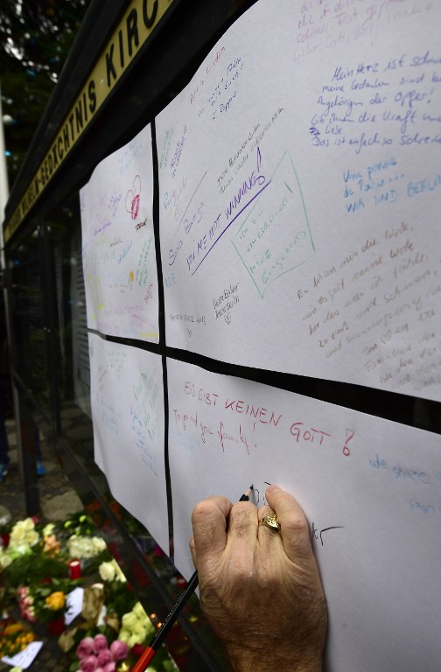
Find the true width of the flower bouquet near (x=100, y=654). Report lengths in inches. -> My estimate is 7.9 inches.
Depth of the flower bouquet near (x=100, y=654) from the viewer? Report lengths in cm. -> Estimated at 192.0 centimetres.
